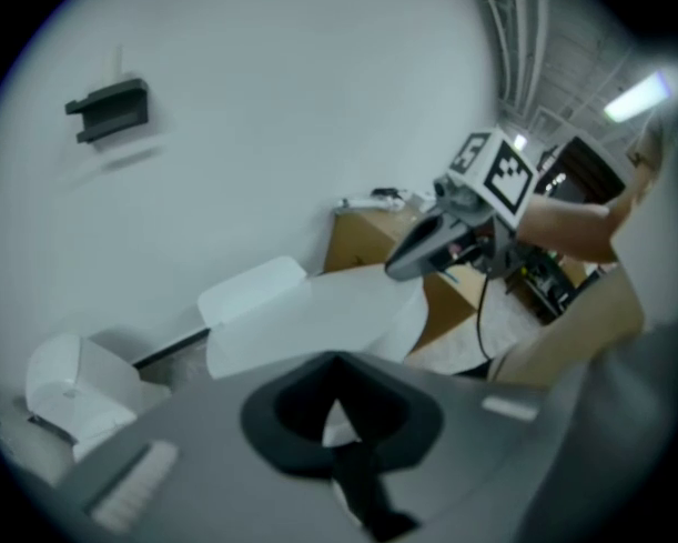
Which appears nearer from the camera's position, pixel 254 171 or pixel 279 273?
pixel 254 171

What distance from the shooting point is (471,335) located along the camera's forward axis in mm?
1262

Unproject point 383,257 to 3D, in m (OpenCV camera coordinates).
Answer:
(0.207, -0.067, 0.763)

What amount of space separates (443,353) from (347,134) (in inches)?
58.99

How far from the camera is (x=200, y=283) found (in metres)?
0.57

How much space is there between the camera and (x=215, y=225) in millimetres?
486

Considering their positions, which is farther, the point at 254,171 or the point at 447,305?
the point at 447,305

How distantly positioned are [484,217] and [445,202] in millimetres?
54

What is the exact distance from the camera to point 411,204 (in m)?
1.20

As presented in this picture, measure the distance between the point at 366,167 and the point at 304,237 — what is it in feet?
1.63

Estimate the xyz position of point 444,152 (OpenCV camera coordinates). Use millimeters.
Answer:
(1012, -1134, 1241)

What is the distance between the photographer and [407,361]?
0.99 m

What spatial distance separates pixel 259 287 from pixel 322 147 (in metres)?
0.58

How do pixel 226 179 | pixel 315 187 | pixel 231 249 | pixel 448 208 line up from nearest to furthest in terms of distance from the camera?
pixel 448 208 → pixel 226 179 → pixel 231 249 → pixel 315 187

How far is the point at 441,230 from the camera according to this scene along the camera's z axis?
6.37 inches

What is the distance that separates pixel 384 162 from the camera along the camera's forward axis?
0.85 metres

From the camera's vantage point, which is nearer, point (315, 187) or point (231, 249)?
point (231, 249)

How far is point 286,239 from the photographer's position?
0.77 meters

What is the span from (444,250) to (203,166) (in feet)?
1.93

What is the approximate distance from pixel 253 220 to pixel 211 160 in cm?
26.4

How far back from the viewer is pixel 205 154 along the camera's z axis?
32.7 cm

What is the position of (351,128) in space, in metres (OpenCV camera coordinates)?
(0.052, -0.594, 0.565)

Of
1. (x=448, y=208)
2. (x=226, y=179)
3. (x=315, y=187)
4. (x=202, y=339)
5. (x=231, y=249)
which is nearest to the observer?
(x=448, y=208)
